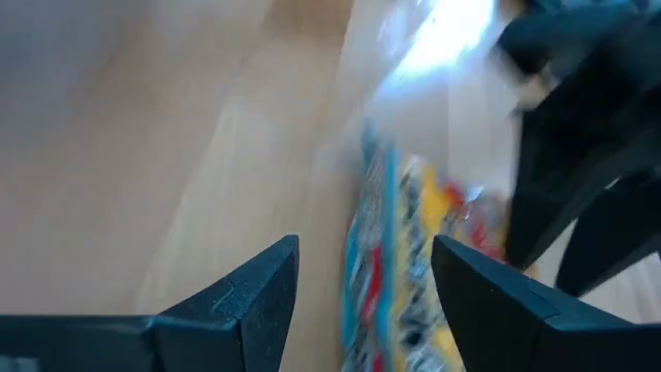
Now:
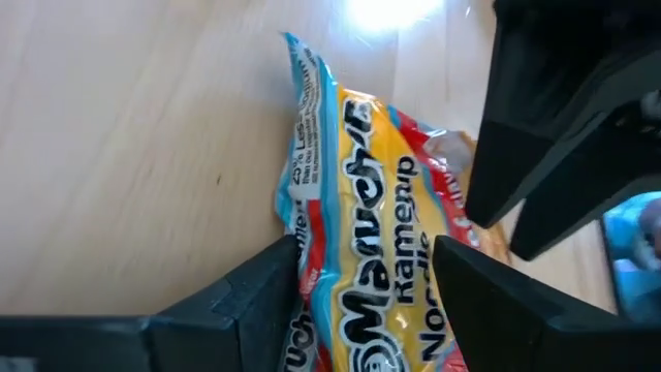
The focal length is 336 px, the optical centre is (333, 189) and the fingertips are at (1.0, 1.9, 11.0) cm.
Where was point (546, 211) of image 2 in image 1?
[583, 260]
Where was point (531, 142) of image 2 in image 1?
[547, 206]
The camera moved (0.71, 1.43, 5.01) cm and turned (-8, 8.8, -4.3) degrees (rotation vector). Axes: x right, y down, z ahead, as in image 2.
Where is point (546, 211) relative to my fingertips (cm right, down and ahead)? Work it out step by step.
Match in image 1: (583, 260)
Lens distortion: small
With the camera's turn undone = (583, 260) rotated by (8, -8.8, 4.3) degrees = (503, 222)
Disparity in x = 503 − 546 = -43 px
Pixels from centre = 503 − 333 = 170 px
Depth = (focal length × move right − pixels from centre × move ahead) ÷ disparity = (336 × 0.71 − 170 × 5.01) ÷ (-43) = (238.56 − 851.7) ÷ (-43) = -613.14 ÷ (-43) = 14.3 cm
Right of the camera = (x − centre x) × depth ÷ focal length = (546 − 333) × 14.3 ÷ 336 = 9.1 cm
Down from the camera = (y − centre y) × depth ÷ focal length = (211 − 189) × 14.3 ÷ 336 = 0.9 cm
Offset = (right, down, depth) − fingertips = (9.1, 0.9, 14.3) − (1.0, 1.9, 11.0) = (8.1, -1.0, 3.3) cm
Between the fingers? no
